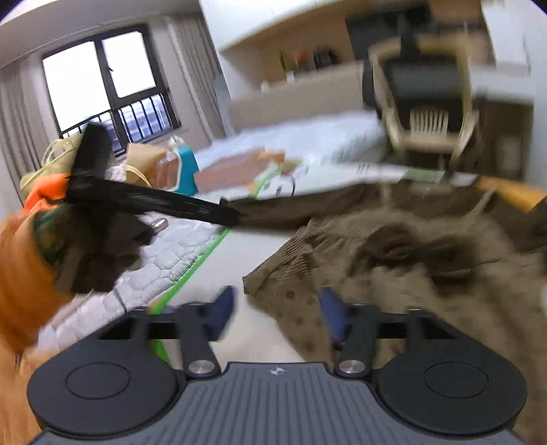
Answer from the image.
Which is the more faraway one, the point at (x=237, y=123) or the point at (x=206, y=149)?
point at (x=237, y=123)
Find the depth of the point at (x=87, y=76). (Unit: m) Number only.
1.6
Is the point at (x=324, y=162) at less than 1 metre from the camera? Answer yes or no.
Yes.
